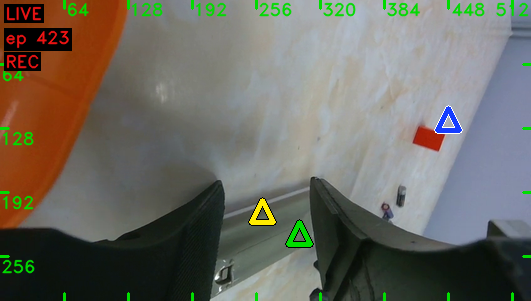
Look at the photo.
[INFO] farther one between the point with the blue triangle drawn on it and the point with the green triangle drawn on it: The point with the blue triangle drawn on it
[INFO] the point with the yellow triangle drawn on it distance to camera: 0.170 m
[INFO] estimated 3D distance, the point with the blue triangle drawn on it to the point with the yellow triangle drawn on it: 0.462 m
